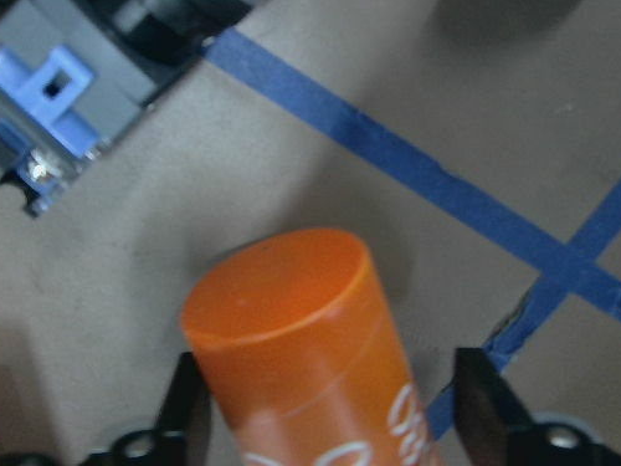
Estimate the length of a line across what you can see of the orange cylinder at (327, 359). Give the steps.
True span ≈ 4.1 cm
Opposite edges: (216, 398), (397, 335)
Span in the image = √((397 − 216)² + (398 − 335)²) = 192 px
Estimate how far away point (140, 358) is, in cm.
16.5
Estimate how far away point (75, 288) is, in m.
0.159
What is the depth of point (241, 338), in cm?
11.4
